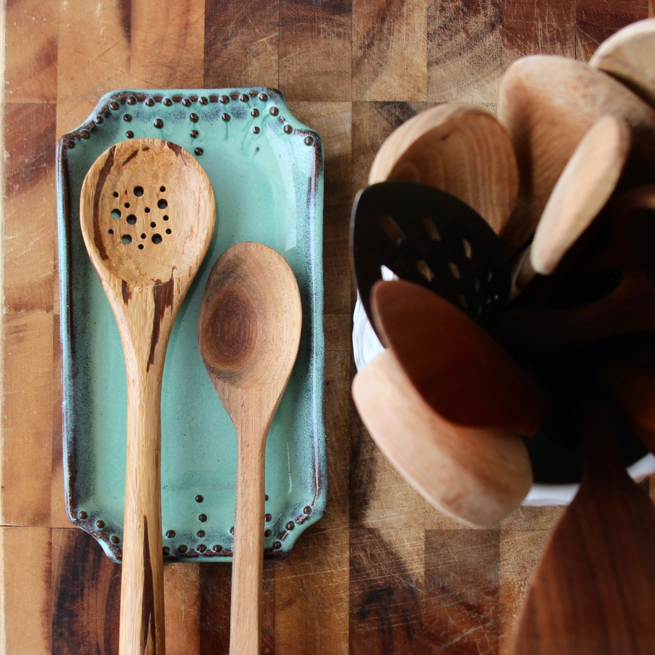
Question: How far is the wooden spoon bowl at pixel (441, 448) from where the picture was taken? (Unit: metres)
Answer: About 0.294 metres

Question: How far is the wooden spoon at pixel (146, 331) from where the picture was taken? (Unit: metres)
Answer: About 0.425 metres

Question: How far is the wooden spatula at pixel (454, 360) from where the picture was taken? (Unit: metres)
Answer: About 0.291 metres

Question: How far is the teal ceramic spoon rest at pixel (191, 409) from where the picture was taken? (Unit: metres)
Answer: About 0.441 metres

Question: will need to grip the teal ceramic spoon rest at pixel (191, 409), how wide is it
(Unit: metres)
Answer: About 0.127 metres

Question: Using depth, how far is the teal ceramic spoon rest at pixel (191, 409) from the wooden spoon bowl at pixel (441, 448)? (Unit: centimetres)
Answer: About 18.0 centimetres

